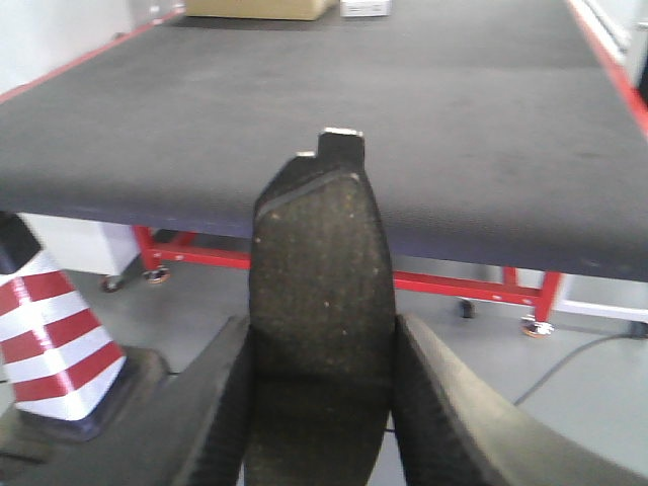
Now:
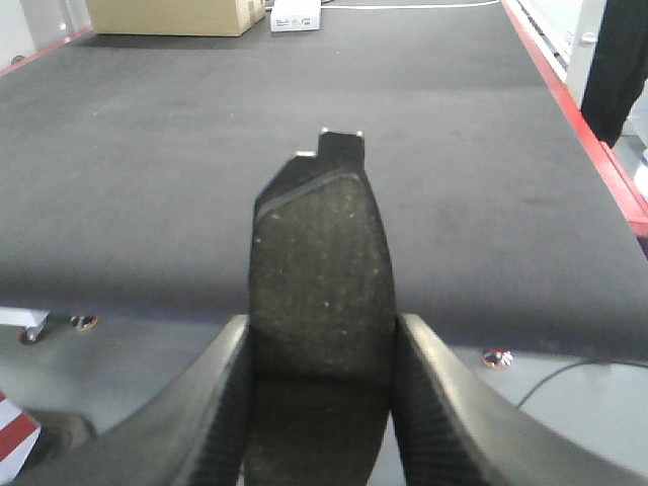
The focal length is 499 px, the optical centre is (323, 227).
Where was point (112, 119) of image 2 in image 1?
[212, 84]
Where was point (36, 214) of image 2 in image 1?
[161, 151]
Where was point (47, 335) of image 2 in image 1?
[124, 285]
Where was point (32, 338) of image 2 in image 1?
[112, 287]
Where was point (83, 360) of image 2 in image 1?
[157, 309]
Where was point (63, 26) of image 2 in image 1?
[155, 9]
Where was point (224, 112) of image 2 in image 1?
[307, 81]
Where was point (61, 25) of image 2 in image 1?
[152, 8]
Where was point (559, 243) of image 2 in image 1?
[606, 186]
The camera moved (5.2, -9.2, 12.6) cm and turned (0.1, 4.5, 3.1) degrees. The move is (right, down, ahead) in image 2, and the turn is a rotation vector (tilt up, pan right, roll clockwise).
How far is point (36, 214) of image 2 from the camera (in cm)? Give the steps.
Same point in image 1: (161, 151)
Lens distortion: small
With the camera's turn undone = (161, 151) rotated by (-0.1, -4.5, -3.1) degrees = (112, 160)
Parallax in x = 112 - 36 = 76 px
Pixels from centre = 112 - 323 = -211 px
Depth = (focal length * move right - pixels from centre * move ahead) / parallax = (499 * 5.2 - (-211) * 12.6) / 76 = (2594.8 - (-2658.6)) / 76 = 5253.4 / 76 = 69.1 cm
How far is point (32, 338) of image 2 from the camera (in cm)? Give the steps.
Same point in image 1: (112, 287)
Lens distortion: small
With the camera's turn undone = (112, 287) rotated by (-0.1, -4.5, -3.1) degrees = (68, 303)
Parallax in x = 68 - 32 = 36 px
Pixels from centre = 68 - 323 = -255 px
Depth = (focal length * move right - pixels from centre * move ahead) / parallax = (499 * 5.2 - (-255) * 12.6) / 36 = (2594.8 - (-3213)) / 36 = 5807.8 / 36 = 161.3 cm
